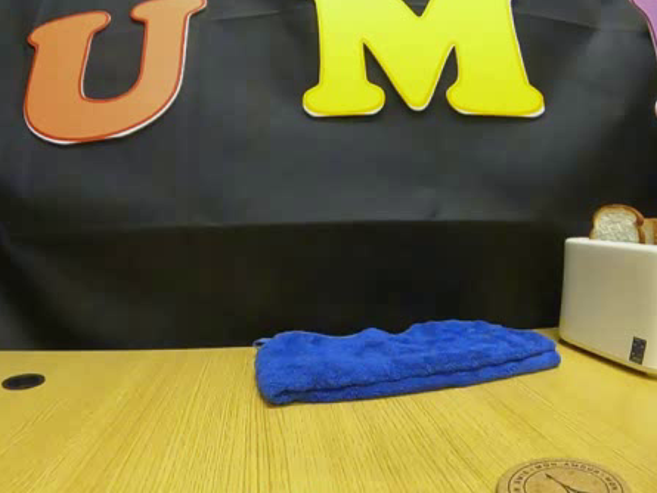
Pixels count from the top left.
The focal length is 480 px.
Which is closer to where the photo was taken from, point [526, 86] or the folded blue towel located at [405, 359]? Going with the folded blue towel located at [405, 359].
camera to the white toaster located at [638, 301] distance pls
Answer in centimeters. The camera is 42.2 cm from the white toaster located at [638, 301].
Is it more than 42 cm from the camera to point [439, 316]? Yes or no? Yes.
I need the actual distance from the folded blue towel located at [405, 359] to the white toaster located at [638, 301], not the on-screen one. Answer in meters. That's roughly 0.266 m.
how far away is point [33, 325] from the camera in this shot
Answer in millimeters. Roughly 617 mm from the viewpoint.
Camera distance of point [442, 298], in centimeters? Roughly 61.5 cm from the viewpoint.
